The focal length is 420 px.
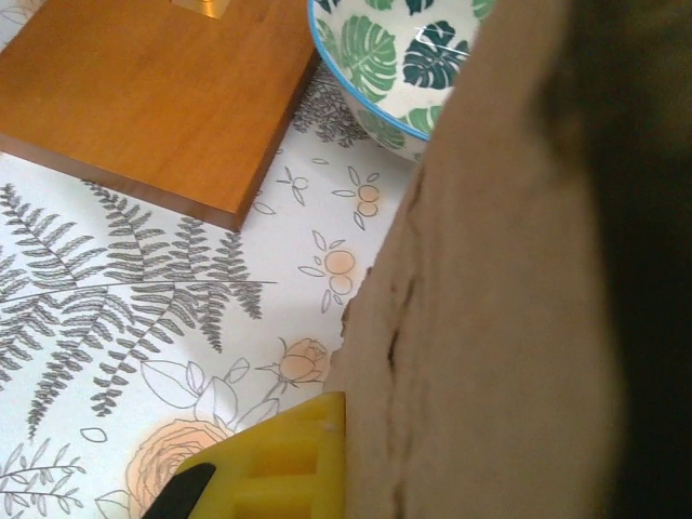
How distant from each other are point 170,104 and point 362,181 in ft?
0.295

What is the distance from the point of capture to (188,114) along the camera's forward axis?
178 mm

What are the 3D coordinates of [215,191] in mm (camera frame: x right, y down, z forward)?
(-53, -27, 167)

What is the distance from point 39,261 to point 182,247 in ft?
0.179

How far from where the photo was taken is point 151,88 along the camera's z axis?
180 millimetres

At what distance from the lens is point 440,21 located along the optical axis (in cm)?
21.2

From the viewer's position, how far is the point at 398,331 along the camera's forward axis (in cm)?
7.0

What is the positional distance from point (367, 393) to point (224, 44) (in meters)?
0.181

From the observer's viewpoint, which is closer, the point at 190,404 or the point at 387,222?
the point at 190,404

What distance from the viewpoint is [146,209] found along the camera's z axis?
179 mm

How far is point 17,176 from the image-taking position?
17.7 cm

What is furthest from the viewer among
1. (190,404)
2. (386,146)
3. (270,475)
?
(386,146)

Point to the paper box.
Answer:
(507, 324)

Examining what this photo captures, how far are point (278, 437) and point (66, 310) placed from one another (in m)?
0.132

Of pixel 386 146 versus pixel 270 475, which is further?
pixel 386 146

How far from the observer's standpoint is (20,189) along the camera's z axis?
0.175 m

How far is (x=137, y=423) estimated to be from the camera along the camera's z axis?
150mm

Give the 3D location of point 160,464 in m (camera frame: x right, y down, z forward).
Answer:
(-0.067, 0.072, 0.147)
